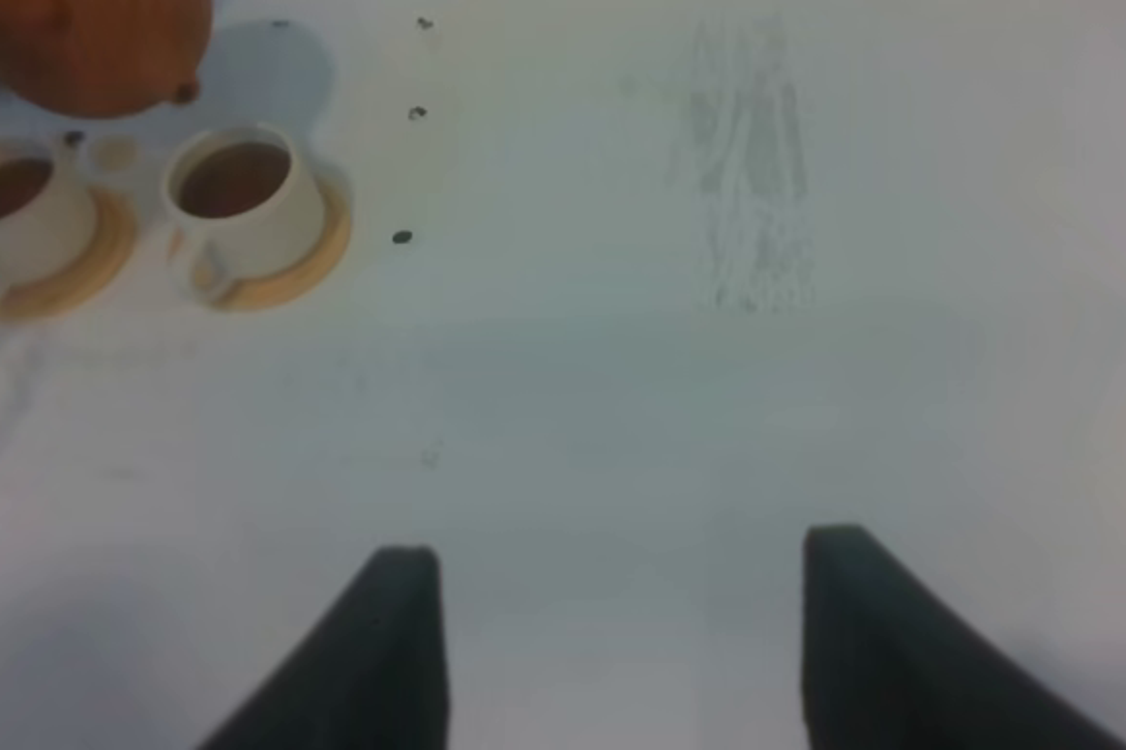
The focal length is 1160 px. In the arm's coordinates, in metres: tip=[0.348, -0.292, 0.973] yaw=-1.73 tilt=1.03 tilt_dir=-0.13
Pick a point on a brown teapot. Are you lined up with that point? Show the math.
Brown teapot: pixel (88, 6)
Going straight down, the gripper lands: below the picture
Gap right in the picture ≈ -0.178 m
Gap up in the picture ≈ 0.283 m
Picture right, in the arm's axes = (cos(yaw), sin(yaw)) = (cos(-1.73), sin(-1.73)) = (-0.159, -0.987)
Picture up, in the arm's axes = (-sin(yaw), cos(yaw)) = (0.987, -0.159)
Move = gap right · picture right + gap up · picture up = -0.178 · (-0.159, -0.987) + 0.283 · (0.987, -0.159) = (0.308, 0.131) m
New position = tip + move = (0.348, -0.292) + (0.308, 0.131) = (0.656, -0.161) m
Distance to move = √(0.308² + 0.131²) = 0.335 m
Lined up (within 0.02 m)? 0.335 ≥ 0.02, so no
